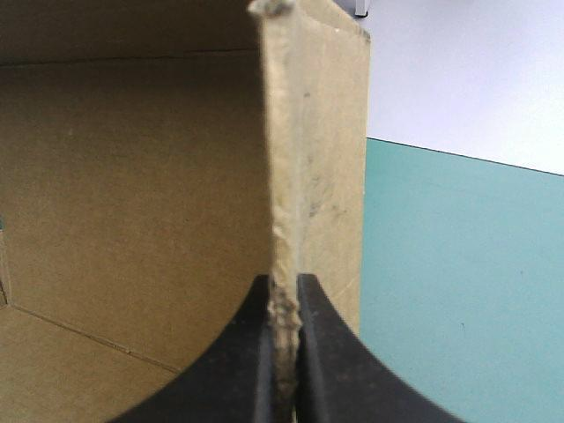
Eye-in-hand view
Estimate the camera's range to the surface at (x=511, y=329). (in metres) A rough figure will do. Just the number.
0.43

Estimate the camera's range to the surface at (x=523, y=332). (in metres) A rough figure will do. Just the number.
0.43

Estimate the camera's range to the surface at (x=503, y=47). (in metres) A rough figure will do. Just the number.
1.94

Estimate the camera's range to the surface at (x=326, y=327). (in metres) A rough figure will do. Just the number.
0.09

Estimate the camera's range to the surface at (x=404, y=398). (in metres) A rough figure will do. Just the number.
0.07

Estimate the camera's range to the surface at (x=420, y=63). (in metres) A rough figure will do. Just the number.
1.97

